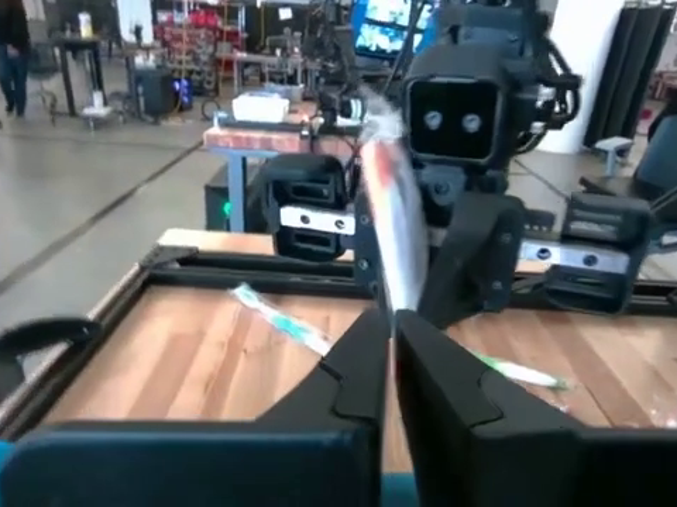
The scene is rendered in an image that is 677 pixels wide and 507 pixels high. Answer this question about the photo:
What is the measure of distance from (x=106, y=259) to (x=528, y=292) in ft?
8.18

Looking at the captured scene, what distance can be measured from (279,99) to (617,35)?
10.529ft

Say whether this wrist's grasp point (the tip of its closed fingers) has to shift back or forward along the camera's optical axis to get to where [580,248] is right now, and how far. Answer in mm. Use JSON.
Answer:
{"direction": "forward", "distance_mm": 95}

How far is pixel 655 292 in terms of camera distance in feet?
2.10

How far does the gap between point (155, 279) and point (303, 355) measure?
24.3cm

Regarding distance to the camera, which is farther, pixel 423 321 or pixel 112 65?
pixel 112 65

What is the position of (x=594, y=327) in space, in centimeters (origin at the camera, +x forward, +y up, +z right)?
(57.2, -9.5, 32.7)

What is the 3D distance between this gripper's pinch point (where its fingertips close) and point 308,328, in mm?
425

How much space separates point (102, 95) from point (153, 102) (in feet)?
1.87

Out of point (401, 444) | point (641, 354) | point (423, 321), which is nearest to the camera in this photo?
point (423, 321)

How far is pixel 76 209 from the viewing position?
321.0 cm

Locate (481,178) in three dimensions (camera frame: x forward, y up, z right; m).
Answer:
(0.226, 0.037, 0.071)

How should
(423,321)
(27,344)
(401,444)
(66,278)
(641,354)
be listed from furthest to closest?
(66,278)
(641,354)
(27,344)
(401,444)
(423,321)

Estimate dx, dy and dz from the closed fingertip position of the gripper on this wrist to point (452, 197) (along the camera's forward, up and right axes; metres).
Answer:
(0.115, 0.048, 0.043)

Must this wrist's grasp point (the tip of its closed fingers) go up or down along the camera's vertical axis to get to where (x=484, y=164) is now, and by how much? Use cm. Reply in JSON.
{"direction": "up", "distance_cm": 6.3}

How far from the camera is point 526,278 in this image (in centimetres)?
61.5

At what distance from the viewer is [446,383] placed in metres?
0.07

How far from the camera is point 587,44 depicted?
11.862ft

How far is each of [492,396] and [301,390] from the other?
0.03 metres

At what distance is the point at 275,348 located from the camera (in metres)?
0.50

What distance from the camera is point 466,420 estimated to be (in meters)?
0.06

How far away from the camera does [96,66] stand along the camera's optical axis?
5005 mm

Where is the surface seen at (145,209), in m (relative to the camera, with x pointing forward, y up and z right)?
(3.276, 0.315, -1.366)

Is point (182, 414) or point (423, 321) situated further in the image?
point (182, 414)

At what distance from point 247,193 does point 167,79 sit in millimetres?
4067

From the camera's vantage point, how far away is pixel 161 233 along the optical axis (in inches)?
114.53
